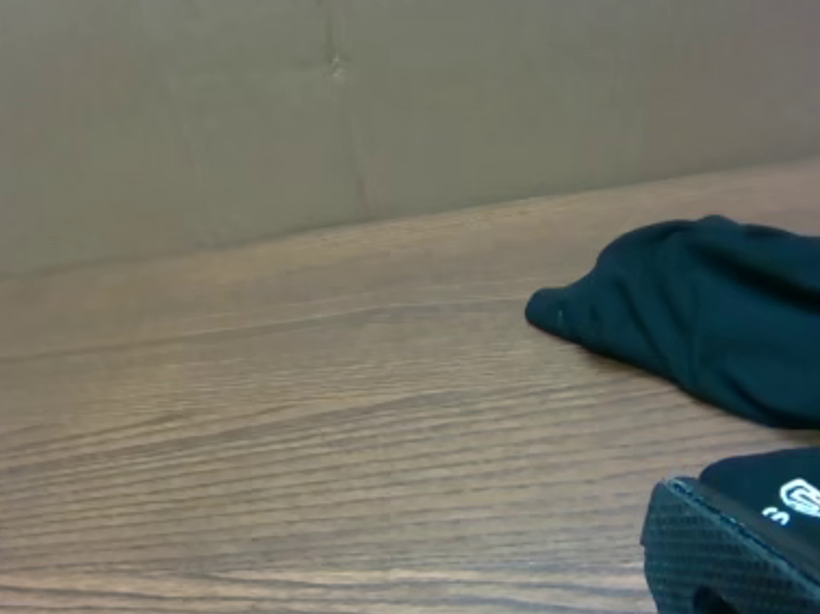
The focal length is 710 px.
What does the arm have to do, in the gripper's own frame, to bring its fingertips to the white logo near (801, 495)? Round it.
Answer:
right 19 cm, down 12 cm, forward 13 cm
